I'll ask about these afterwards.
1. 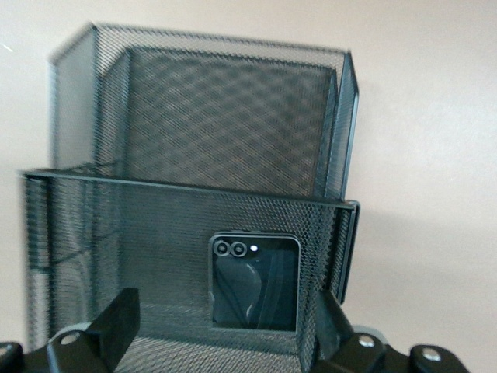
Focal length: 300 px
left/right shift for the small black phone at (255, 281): right 1.6 cm
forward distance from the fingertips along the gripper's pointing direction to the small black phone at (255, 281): 7.3 cm
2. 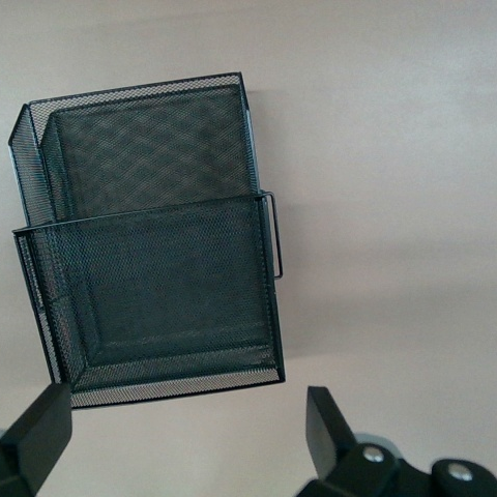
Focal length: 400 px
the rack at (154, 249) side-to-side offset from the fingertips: left 7.2 cm
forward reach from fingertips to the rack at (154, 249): 38.1 cm
